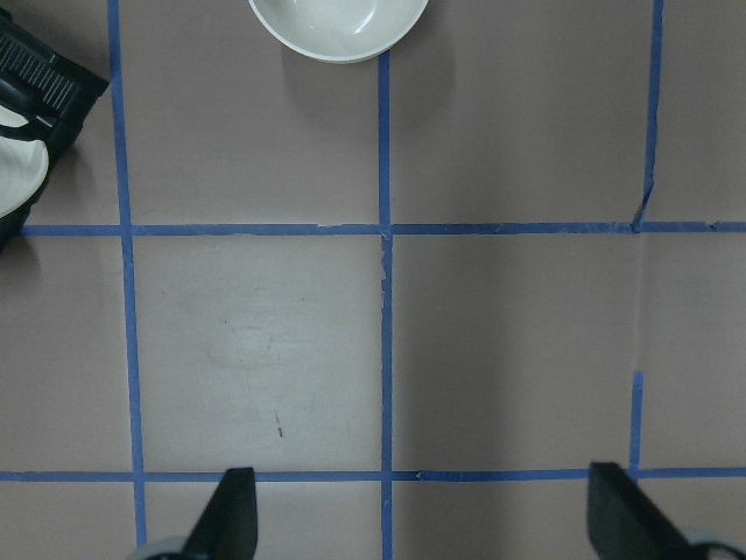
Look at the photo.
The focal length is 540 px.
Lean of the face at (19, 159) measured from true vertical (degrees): 67°
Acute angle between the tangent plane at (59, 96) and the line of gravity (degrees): 86°
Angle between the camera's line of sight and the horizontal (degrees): 84°
